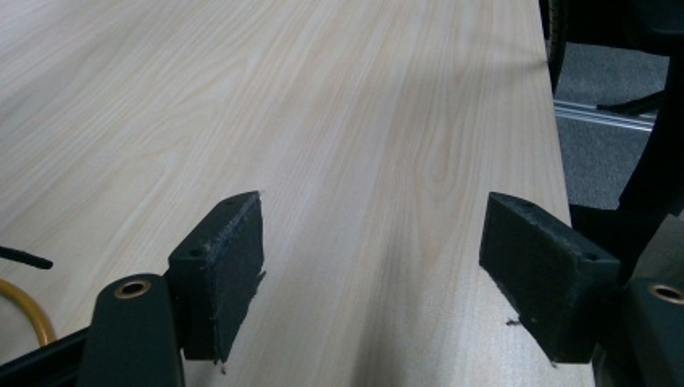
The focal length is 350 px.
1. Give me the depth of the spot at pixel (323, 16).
329 mm
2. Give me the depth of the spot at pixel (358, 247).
176 mm
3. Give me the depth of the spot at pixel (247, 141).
225 mm
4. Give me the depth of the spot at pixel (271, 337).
150 mm
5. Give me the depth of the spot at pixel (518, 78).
263 mm
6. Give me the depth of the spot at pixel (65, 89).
264 mm
